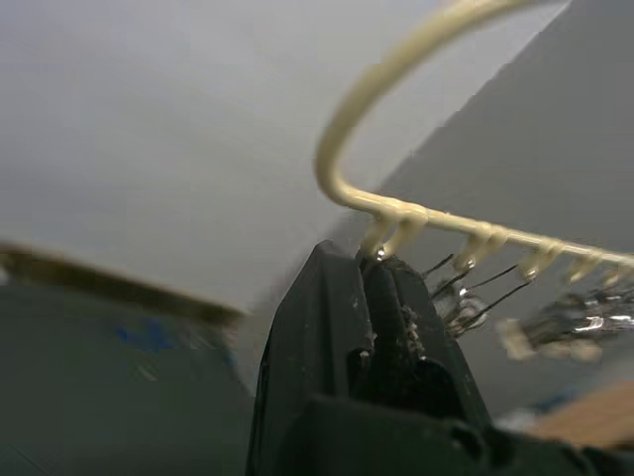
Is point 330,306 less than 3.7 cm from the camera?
No

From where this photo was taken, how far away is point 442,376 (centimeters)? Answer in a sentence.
In camera coordinates, point 442,376 has a depth of 6.4 cm.

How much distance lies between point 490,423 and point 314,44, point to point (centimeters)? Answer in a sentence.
Point 314,44 lies at a distance from point 490,423 of about 64.8 cm.

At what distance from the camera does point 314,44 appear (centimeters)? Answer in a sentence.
Point 314,44 lies at roughly 61.4 cm from the camera.

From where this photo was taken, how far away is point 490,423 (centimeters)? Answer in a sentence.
The camera is separated from point 490,423 by 6.4 cm.

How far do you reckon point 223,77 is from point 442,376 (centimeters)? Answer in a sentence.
The distance of point 223,77 from point 442,376 is about 63.6 cm.

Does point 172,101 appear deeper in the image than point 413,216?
Yes

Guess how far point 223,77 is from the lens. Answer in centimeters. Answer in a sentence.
The image puts point 223,77 at a depth of 61.0 cm.

